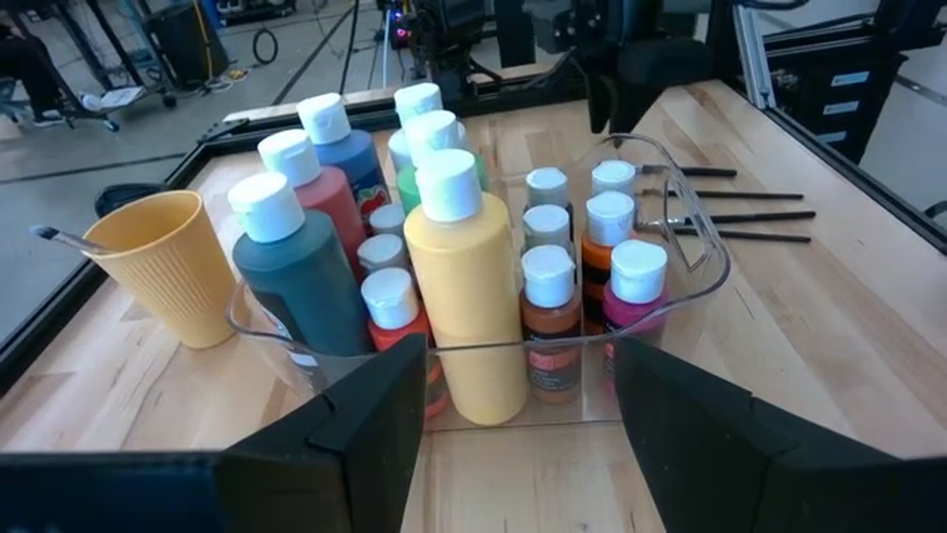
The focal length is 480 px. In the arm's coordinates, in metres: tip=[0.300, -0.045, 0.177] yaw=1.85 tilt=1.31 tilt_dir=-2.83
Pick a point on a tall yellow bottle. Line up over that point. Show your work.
Tall yellow bottle: at (459, 237)
Where the gripper would land: below the image
Error right in the image ≈ -0.022 m
Error up in the image ≈ 0.099 m
Image right, in the arm's axes = (cos(yaw), sin(yaw)) = (cos(1.85), sin(1.85)) = (-0.276, 0.961)
Image up, in the arm's axes = (-sin(yaw), cos(yaw)) = (-0.961, -0.276)
Move = error right × image right + error up × image up = -0.022 × (-0.276, 0.961) + 0.099 × (-0.961, -0.276) = (-0.089, -0.048) m
New position = tip + move = (0.300, -0.045) + (-0.089, -0.048) = (0.211, -0.093) m
Distance to move = √((-0.089)² + (-0.048)²) = 0.101 m
Lined up before the move (within 0.02 m)? 0.101 ≥ 0.02, so no
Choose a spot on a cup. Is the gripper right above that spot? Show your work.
Cup: at (169, 267)
Where the gripper would land: below the image
Error right in the image ≈ -0.237 m
Error up in the image ≈ 0.195 m
Image right, in the arm's axes = (cos(yaw), sin(yaw)) = (cos(1.85), sin(1.85)) = (-0.276, 0.961)
Image up, in the arm's axes = (-sin(yaw), cos(yaw)) = (-0.961, -0.276)
Move = error right × image right + error up × image up = -0.237 × (-0.276, 0.961) + 0.195 × (-0.961, -0.276) = (-0.122, -0.282) m
New position = tip + move = (0.300, -0.045) + (-0.122, -0.282) = (0.178, -0.327) m
Distance to move = √((-0.122)² + (-0.282)²) = 0.307 m
Lined up (within 0.02 m)? 0.307 ≥ 0.02, so no
